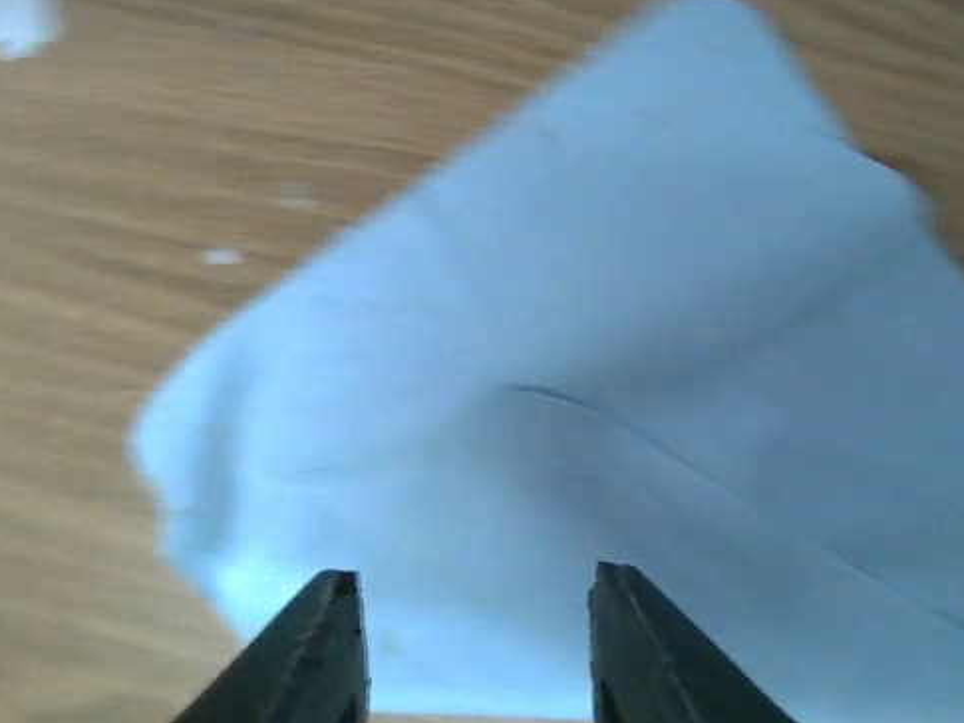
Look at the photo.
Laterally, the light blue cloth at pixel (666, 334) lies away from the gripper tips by 3.1 cm right.
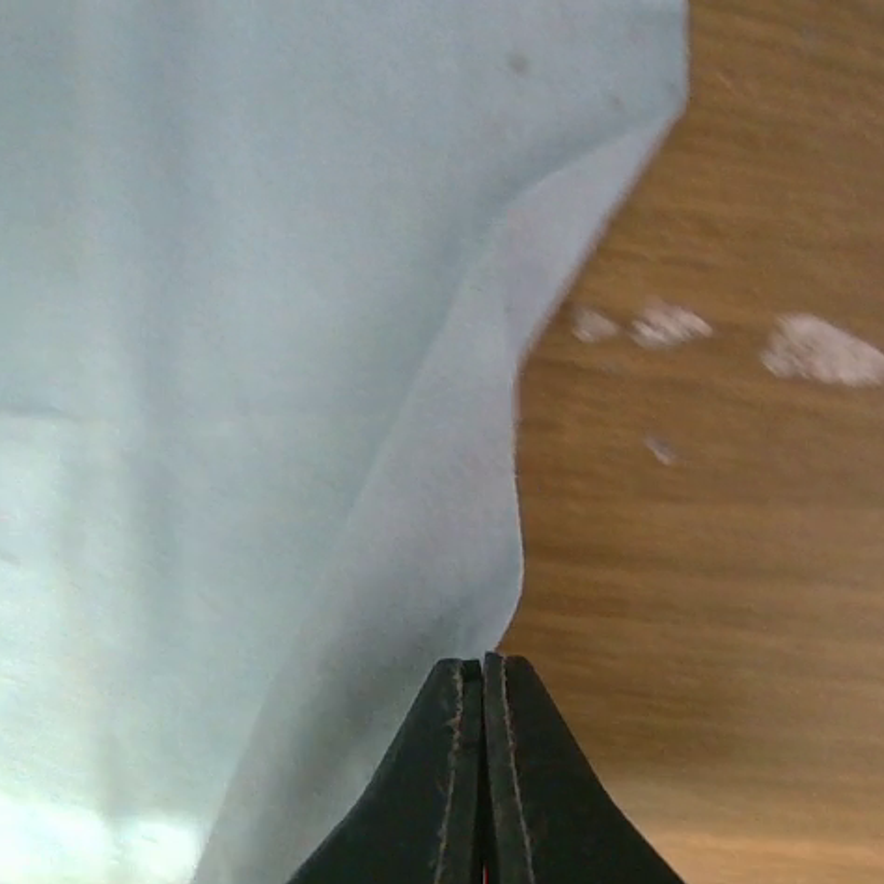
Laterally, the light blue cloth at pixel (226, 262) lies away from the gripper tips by 3.5 cm left.
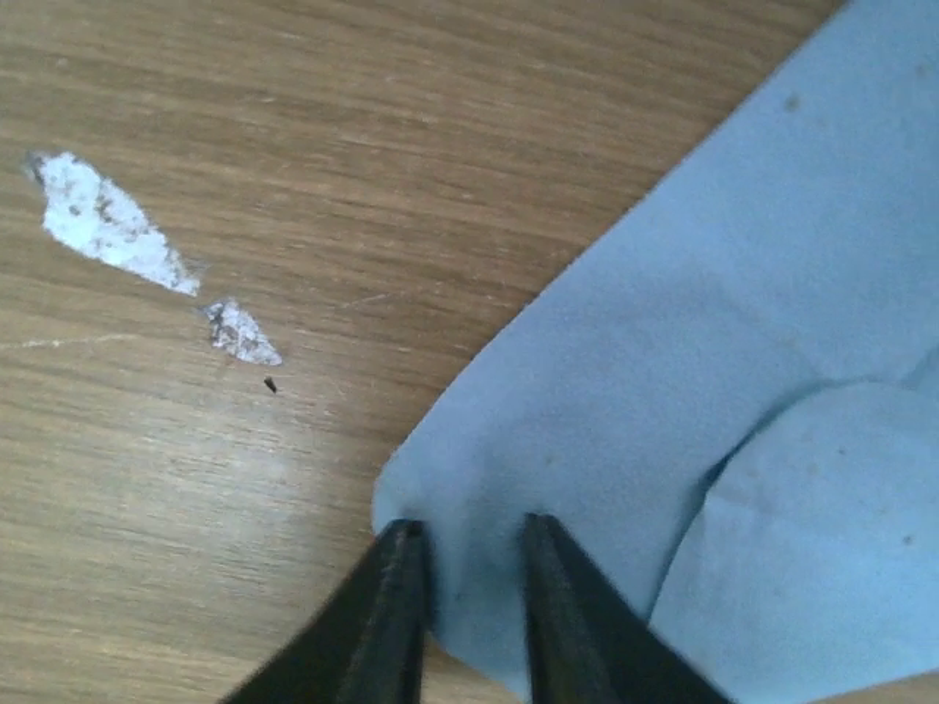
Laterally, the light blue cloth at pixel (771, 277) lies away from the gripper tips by 4.5 cm right.
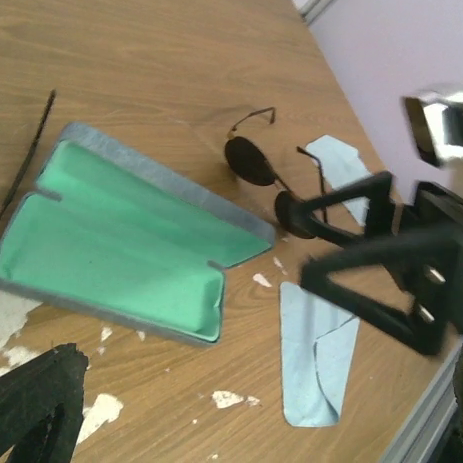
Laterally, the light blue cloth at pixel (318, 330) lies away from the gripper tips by 5.3 cm right.
